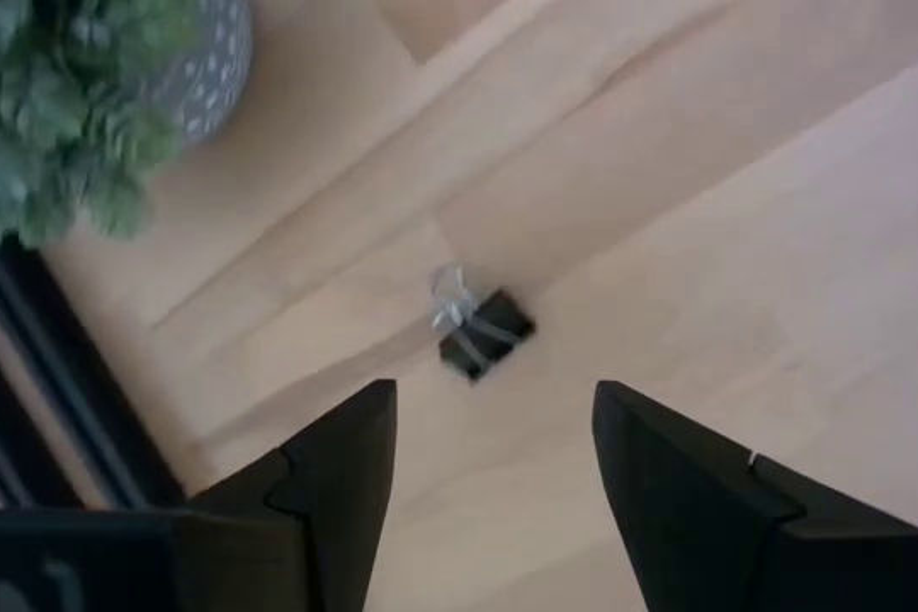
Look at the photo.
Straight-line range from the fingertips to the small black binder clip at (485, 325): 9 cm.
